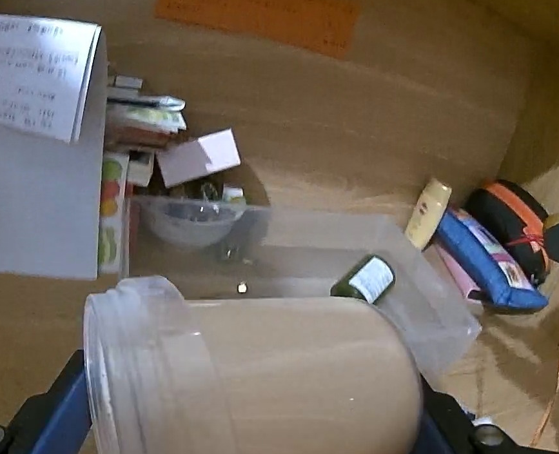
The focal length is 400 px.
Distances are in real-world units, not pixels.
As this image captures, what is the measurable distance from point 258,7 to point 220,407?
1.256 feet

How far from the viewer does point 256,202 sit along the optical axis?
0.469 m

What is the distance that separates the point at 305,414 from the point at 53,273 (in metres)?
0.302

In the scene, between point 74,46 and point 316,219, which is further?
point 316,219

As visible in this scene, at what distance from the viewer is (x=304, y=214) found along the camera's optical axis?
36.2cm

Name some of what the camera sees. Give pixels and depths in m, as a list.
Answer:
- cup (242, 431): 0.063 m
- small dark bottle (364, 279): 0.337 m
- bin (429, 308): 0.324 m

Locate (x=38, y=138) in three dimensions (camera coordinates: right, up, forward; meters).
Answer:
(-0.169, 0.066, 0.239)

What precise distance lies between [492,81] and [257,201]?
371mm

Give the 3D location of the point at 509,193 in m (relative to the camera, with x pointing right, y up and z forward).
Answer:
(0.315, 0.048, 0.476)

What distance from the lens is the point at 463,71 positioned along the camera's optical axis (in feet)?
1.488

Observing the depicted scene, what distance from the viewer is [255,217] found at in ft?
1.144

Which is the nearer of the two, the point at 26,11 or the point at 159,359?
the point at 159,359

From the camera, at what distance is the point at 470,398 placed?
0.312m

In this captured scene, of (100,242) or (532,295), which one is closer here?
(100,242)

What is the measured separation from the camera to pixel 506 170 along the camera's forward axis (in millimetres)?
544

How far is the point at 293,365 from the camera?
0.076 m

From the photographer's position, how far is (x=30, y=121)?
0.195 m
